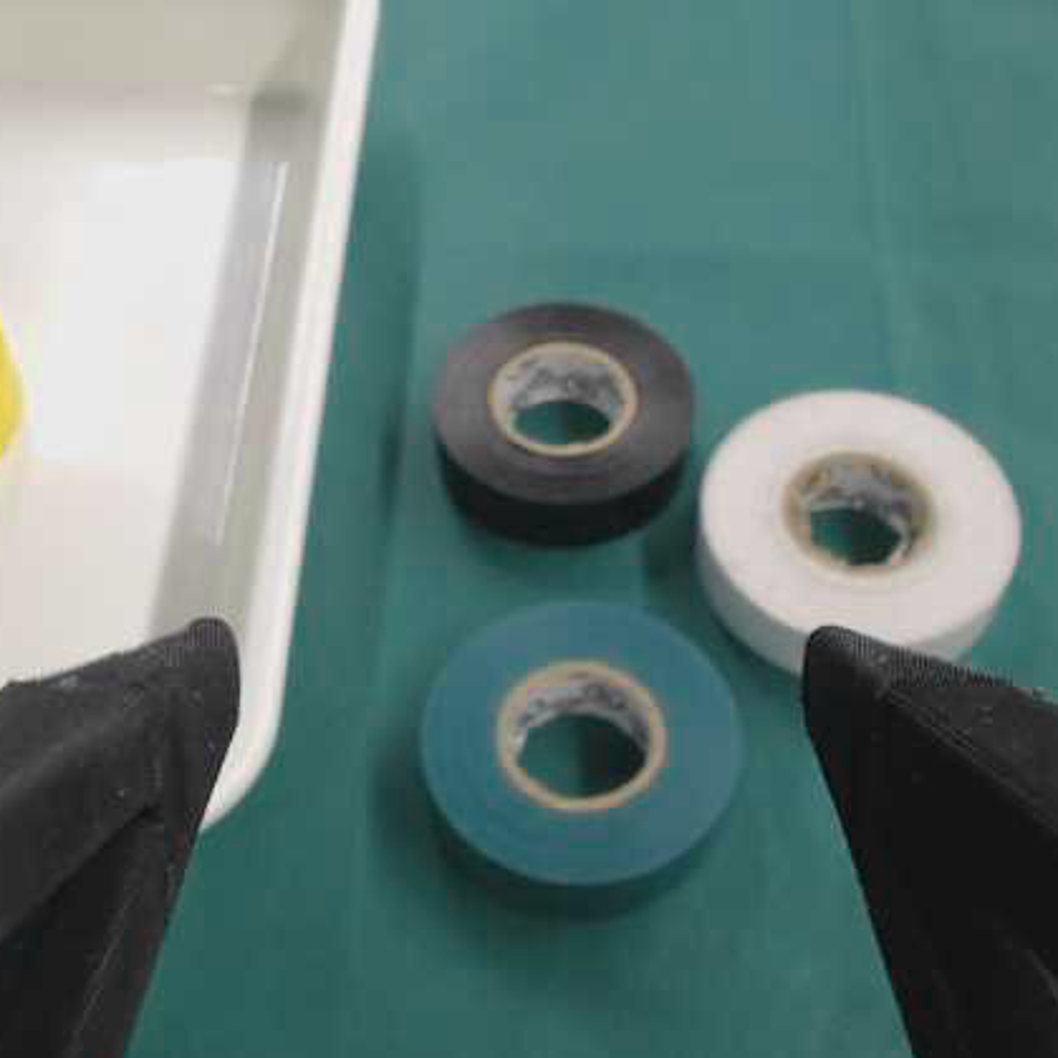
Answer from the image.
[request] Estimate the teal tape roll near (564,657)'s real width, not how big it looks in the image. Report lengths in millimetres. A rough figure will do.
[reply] 69 mm
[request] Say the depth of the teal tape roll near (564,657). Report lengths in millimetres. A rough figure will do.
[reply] 365 mm
